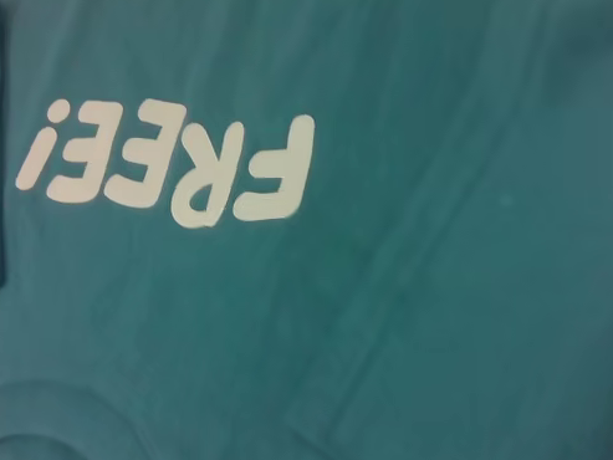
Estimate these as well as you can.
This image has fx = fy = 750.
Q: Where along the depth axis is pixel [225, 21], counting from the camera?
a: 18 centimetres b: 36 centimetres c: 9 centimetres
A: b: 36 centimetres
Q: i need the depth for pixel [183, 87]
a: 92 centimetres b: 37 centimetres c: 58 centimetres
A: b: 37 centimetres
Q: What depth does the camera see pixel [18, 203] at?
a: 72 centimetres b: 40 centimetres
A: b: 40 centimetres
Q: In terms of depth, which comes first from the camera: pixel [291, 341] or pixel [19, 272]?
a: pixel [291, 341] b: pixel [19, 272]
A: a: pixel [291, 341]
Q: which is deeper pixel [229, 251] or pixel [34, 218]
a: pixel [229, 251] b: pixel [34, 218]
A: b: pixel [34, 218]
